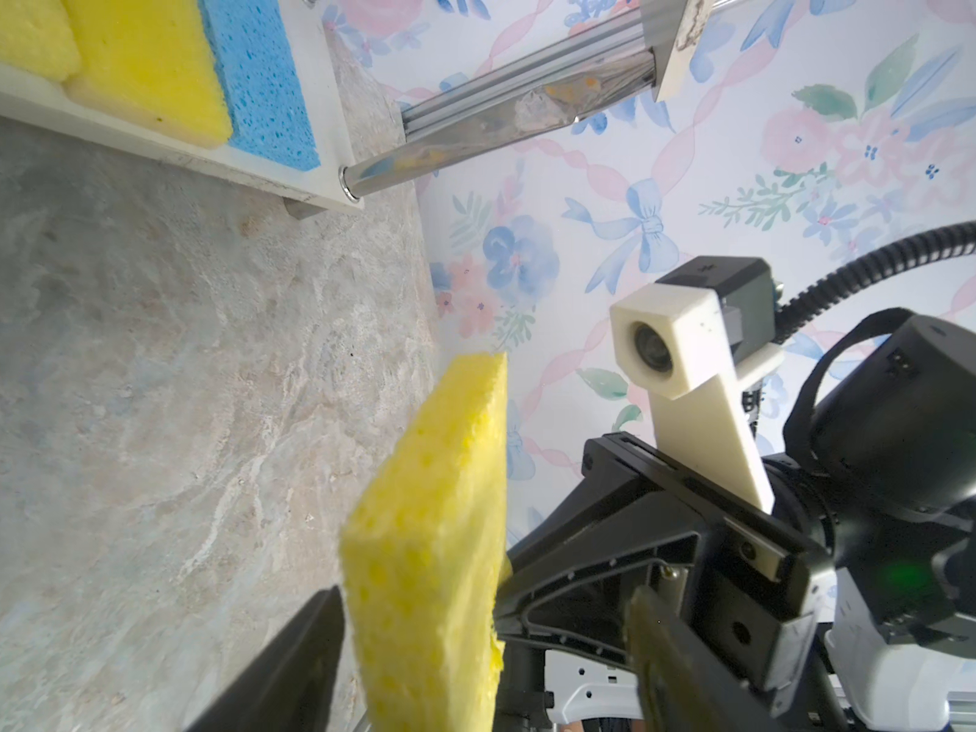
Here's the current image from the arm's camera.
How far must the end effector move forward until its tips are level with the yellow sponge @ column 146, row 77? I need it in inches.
6.8 in

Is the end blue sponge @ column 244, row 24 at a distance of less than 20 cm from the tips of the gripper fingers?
No

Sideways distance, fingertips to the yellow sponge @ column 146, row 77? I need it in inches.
6.1 in to the left

